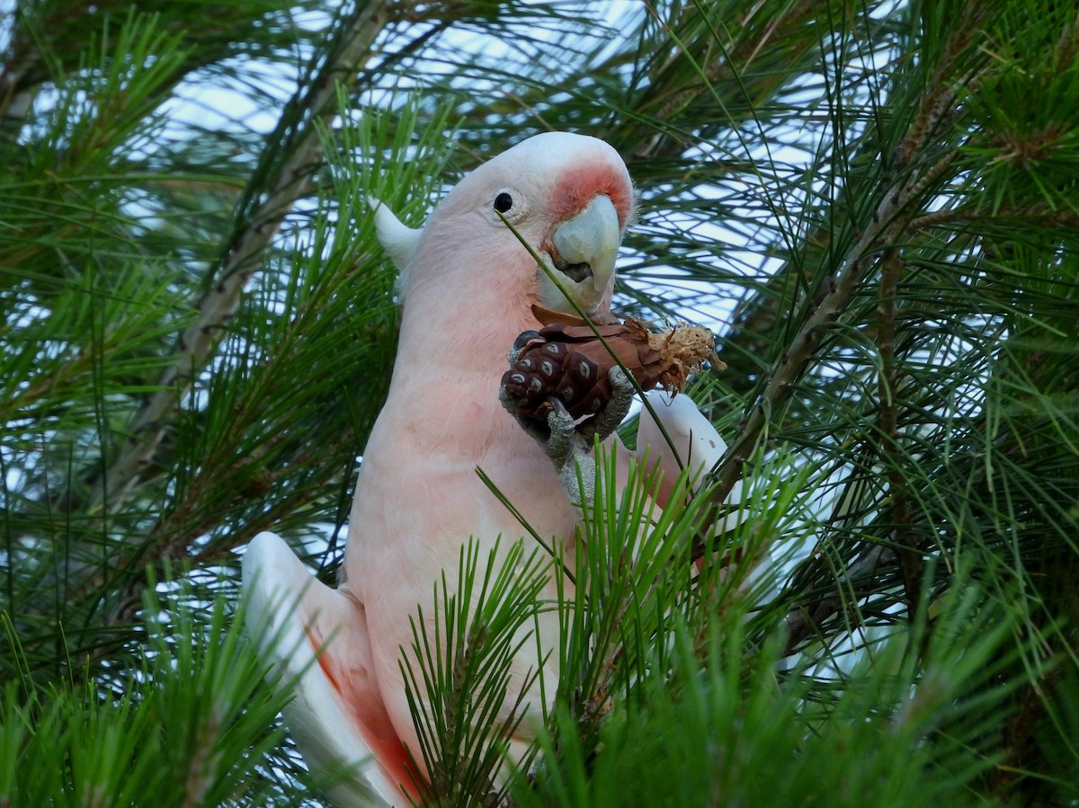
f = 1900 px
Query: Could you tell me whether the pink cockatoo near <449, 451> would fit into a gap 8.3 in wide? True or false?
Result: True
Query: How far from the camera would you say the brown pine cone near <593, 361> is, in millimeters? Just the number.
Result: 810
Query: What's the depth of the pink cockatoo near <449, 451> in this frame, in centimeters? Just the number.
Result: 89.6
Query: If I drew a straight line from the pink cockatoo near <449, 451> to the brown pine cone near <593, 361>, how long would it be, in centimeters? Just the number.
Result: 11.5
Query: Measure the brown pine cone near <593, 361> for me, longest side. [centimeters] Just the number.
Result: 9.2
